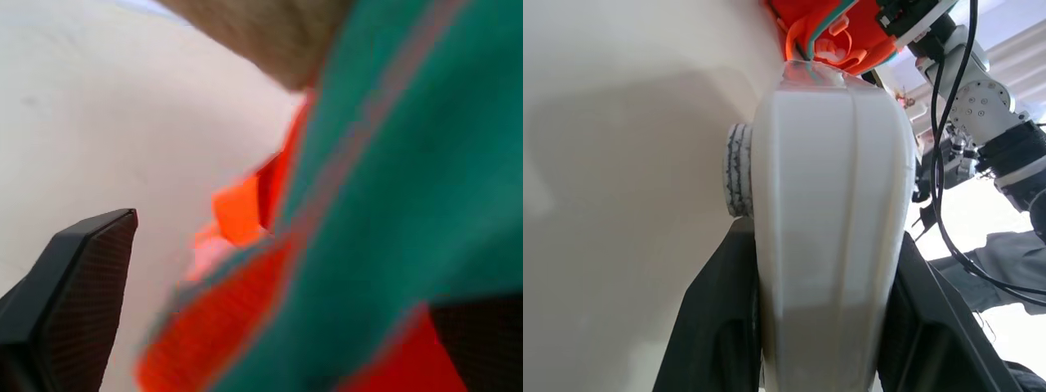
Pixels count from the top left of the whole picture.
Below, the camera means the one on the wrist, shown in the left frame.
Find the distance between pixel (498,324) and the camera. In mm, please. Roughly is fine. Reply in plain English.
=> I'd estimate 70 millimetres.
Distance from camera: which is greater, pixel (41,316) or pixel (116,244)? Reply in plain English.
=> pixel (116,244)
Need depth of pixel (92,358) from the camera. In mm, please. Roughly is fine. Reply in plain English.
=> It's 72 millimetres away.
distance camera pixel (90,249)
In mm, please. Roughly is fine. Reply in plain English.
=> 70 millimetres from the camera.
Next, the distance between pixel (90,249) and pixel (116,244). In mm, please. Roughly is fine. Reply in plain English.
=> Best guess: 16 millimetres.
